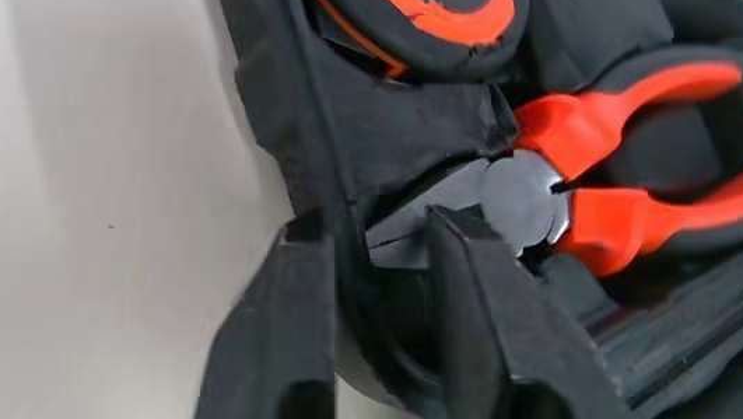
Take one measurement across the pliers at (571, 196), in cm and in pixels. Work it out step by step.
True size ≈ 4.0 cm
Opposite edges: (547, 96), (590, 270)
Size in pixels = √((590 − 547)² + (270 − 96)²) = 179 px
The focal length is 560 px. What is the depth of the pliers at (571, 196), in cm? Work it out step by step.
Depth = focal length × true size / size in pixels = 560 × 4.0 / 179 = 12.5 cm
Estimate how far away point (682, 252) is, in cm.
12.7
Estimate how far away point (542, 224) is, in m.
0.115
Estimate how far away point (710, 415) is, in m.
0.135
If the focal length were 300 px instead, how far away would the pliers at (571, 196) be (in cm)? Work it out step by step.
Depth = focal length × true size / size in pixels = 300 × 4.0 / 179 = 6.7 cm
